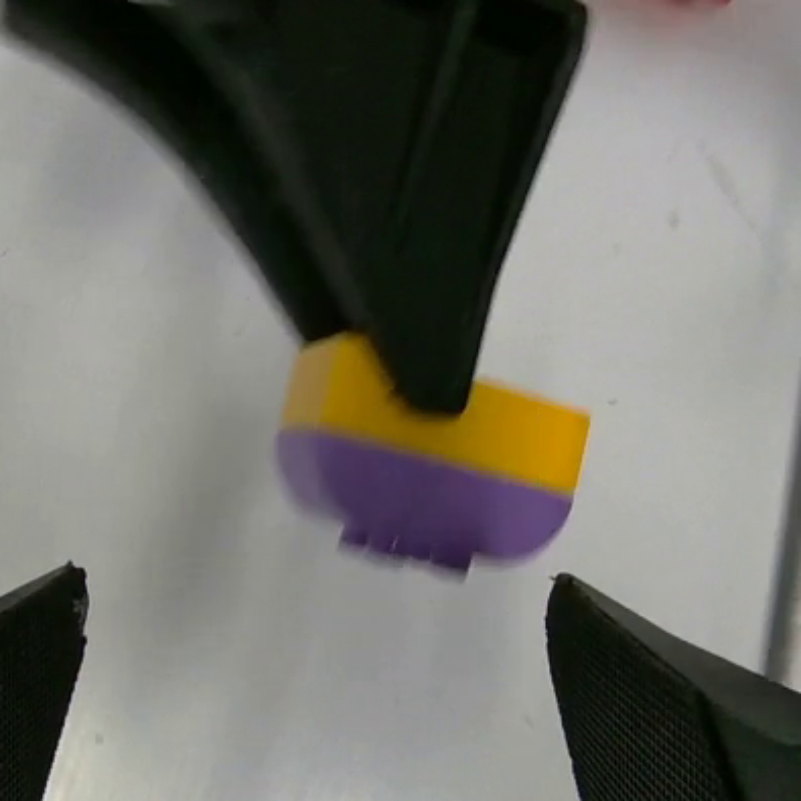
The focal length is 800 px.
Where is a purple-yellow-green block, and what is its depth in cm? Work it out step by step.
Pixel: (461, 487)
Endpoints: (282, 416), (568, 514)
Size in the image = sqrt((568 - 282)^2 + (514 - 416)^2) = 302 px
Actual size: about 6.7 cm
Depth = focal length * actual size / size in the image = 800 * 6.7 / 302 = 17.7 cm
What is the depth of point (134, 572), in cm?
32.0
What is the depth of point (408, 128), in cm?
14.3
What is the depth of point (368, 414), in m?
0.16
